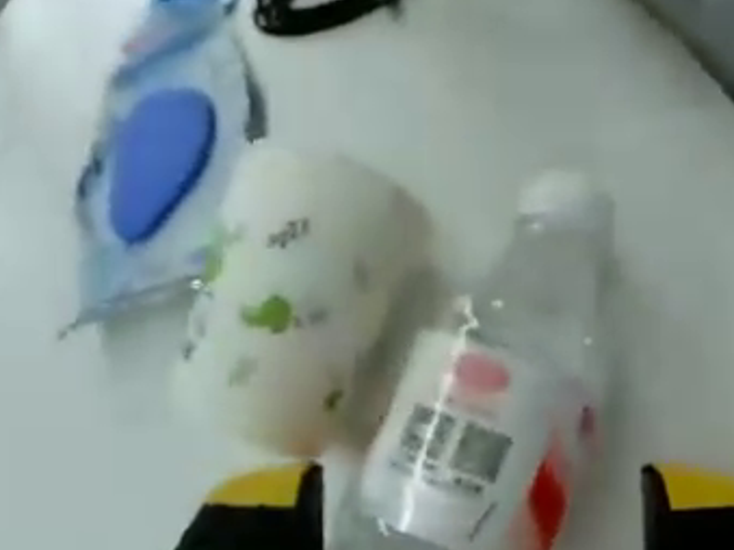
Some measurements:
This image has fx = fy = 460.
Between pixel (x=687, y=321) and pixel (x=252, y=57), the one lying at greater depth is pixel (x=252, y=57).
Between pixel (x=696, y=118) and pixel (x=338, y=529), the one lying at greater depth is pixel (x=696, y=118).
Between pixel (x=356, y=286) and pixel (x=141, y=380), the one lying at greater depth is pixel (x=141, y=380).
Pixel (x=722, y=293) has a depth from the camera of fourteen centimetres.
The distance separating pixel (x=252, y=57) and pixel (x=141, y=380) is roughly twenty-one centimetres.
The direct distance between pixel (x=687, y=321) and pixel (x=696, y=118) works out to eleven centimetres.
